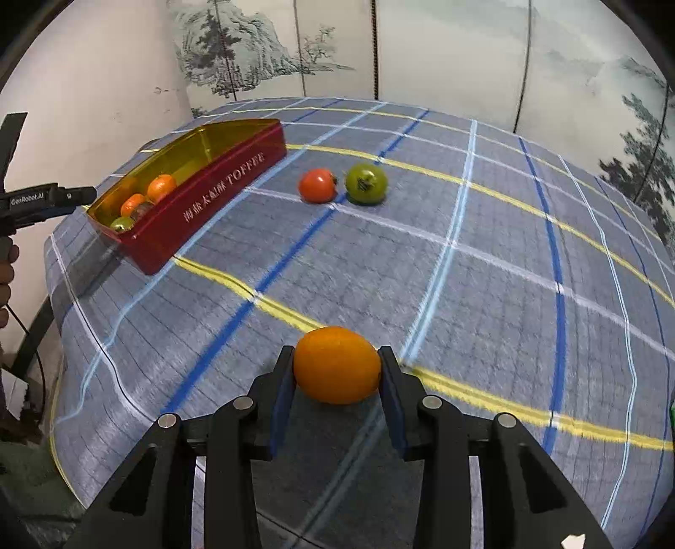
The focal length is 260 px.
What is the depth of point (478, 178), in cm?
25.2
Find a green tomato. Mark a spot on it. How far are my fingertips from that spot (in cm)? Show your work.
Where the fingertips would meet: pixel (337, 358), depth ≈ 12.9 cm
Green tomato: pixel (366, 183), depth ≈ 19.9 cm
Ahead = object depth − fingertip depth = 19.9 − 12.9 = 7.0 cm
Right of the fingertips ≈ 2.5 cm
Down from the fingertips ≈ -12.1 cm
Straight-line distance = √(ahead² + right² + down²) = √(7.0² + 2.5² + (-12.1)²) = 14.2 cm
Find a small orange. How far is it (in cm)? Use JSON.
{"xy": [336, 365], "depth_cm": 9.8}
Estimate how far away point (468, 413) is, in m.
0.11
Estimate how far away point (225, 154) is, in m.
0.21
